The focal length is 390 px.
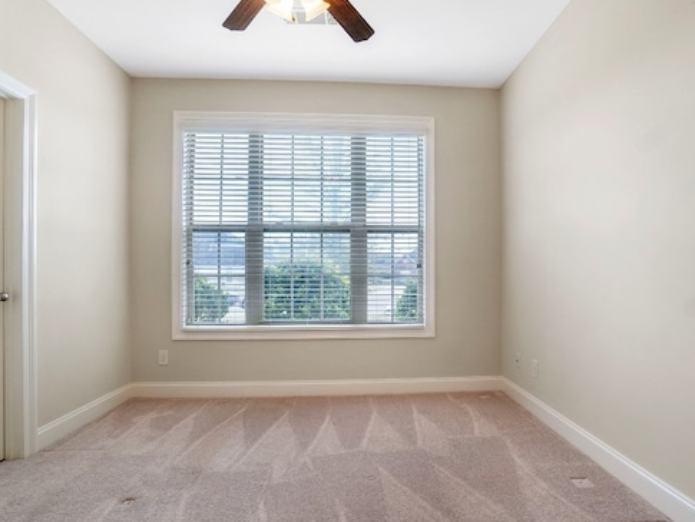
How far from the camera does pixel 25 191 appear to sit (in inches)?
97.8

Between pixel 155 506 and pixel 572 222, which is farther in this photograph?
pixel 572 222

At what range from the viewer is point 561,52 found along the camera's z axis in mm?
2466

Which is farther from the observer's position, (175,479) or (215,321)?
(215,321)

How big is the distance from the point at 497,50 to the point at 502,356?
2.50 meters

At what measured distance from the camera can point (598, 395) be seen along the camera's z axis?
6.62 ft

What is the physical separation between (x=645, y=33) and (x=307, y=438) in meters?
2.87

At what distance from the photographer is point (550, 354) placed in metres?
2.54

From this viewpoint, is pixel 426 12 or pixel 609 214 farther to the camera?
pixel 426 12

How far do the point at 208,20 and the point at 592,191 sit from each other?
8.74ft

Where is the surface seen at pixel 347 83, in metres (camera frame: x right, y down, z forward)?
(0.02, -1.54, 3.52)

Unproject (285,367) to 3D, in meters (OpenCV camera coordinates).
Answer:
(-0.52, 0.94, 3.46)

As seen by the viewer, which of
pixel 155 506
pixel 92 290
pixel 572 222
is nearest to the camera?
pixel 155 506

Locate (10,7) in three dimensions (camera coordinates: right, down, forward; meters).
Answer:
(-1.83, -1.38, 2.43)

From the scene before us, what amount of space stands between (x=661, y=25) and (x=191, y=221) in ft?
11.3

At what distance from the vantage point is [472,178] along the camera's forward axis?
3476 mm

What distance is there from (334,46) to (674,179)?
7.79 ft

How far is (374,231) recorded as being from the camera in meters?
3.56

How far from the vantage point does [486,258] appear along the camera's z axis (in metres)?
3.43

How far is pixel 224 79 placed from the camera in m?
3.57

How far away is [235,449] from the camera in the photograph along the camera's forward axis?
2.40m

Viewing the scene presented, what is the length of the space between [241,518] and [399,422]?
1315 millimetres

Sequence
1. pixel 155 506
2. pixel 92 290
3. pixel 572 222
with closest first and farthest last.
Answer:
pixel 155 506 → pixel 572 222 → pixel 92 290
